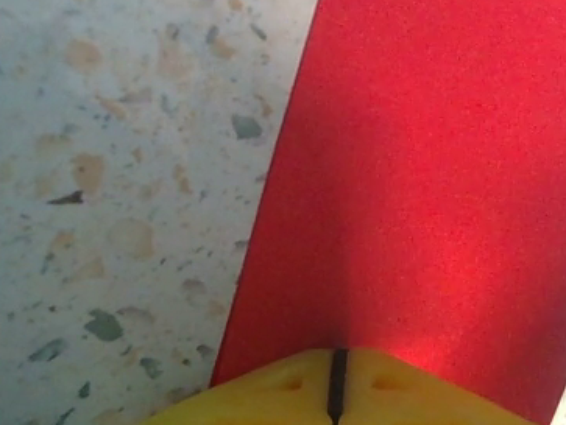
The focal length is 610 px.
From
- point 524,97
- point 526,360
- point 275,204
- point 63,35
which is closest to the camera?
point 63,35

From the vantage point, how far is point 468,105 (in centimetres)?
8.8

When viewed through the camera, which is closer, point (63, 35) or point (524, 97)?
point (63, 35)

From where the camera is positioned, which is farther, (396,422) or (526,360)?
(526,360)

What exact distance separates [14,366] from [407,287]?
0.058 meters

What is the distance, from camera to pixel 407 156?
85 mm

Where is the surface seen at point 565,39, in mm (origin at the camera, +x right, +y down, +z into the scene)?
(47, -29, 96)

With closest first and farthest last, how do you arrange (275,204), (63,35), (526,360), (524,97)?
(63,35)
(275,204)
(524,97)
(526,360)

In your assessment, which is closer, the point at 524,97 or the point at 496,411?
the point at 496,411

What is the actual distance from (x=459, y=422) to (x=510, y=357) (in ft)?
0.227

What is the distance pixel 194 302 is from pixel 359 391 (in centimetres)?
2.3

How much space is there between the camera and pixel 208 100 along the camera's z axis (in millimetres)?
63

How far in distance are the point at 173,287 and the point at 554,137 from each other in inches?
2.92

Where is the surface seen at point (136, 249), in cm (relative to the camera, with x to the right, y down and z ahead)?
(-1.6, 0.4, 6.7)

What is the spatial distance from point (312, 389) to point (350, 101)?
0.036 meters

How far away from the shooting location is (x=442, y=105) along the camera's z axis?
3.33 inches

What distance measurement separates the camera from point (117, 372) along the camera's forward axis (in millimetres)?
72

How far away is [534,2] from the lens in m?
0.087

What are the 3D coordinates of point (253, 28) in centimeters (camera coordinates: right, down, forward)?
(-0.3, -1.9, 6.3)

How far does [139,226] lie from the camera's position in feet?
0.215

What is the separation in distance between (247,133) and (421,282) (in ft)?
0.153

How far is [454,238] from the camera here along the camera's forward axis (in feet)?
0.330

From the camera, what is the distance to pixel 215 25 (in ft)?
0.198
